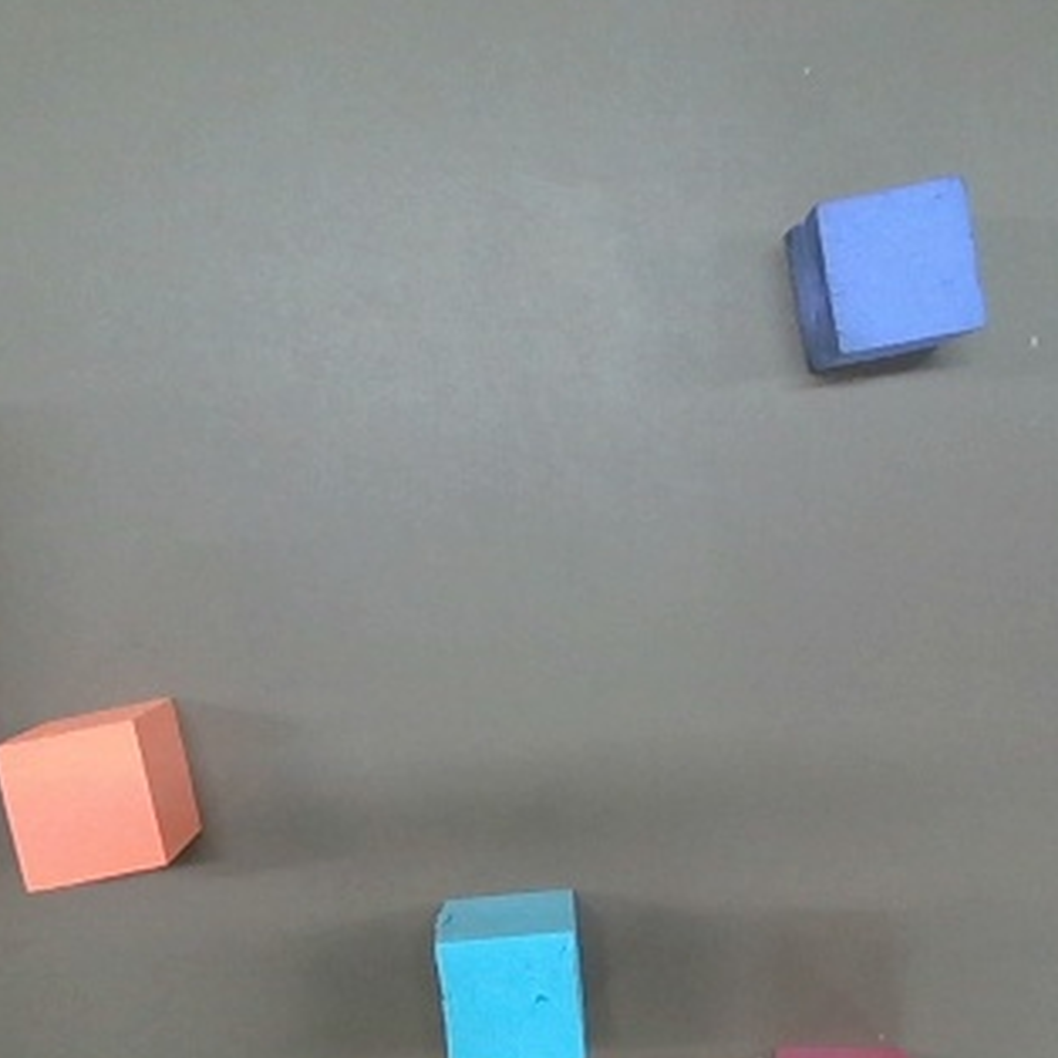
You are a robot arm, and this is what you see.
Question: The block near x=99, y=783 less wide than 10 cm?
Options: No | Yes
Answer: Yes

Question: Guess how far the block near x=99, y=783 is from the lens.
Options: 14 cm | 53 cm | 27 cm
Answer: 53 cm

